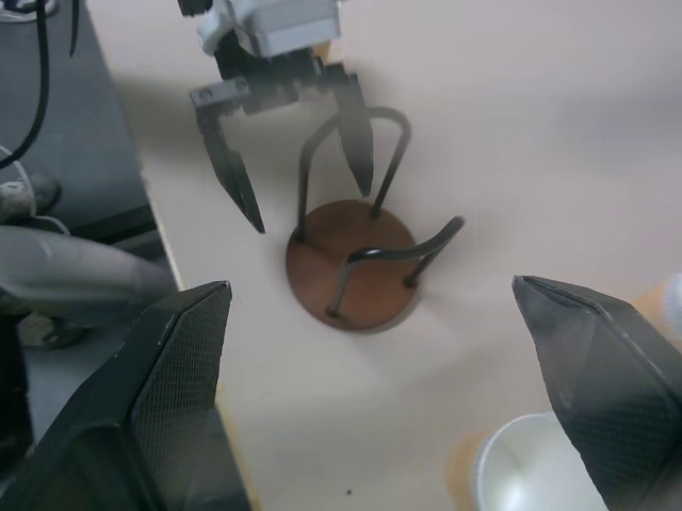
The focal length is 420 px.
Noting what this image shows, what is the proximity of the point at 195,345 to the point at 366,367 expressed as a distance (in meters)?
0.23

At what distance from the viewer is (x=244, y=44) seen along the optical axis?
180 millimetres

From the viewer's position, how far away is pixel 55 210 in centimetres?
108.3

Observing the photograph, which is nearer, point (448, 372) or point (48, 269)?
point (448, 372)

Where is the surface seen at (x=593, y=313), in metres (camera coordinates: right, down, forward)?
(0.045, 0.010, 0.073)

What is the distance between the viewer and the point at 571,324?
79 mm

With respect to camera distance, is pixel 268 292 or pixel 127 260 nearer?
pixel 268 292

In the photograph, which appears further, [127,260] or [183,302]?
[127,260]

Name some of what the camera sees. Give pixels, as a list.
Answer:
- holder (352, 266)

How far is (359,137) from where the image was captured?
0.26 meters

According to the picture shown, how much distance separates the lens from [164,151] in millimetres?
341

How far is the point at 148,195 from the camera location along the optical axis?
328 millimetres

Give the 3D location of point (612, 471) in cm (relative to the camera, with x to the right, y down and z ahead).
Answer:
(4.6, 3.6, 7.0)

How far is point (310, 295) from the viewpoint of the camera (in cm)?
30.6

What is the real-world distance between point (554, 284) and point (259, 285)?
0.24 metres

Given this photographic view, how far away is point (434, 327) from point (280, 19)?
0.23 meters

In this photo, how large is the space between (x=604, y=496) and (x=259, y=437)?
0.24m

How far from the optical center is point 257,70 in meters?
0.23
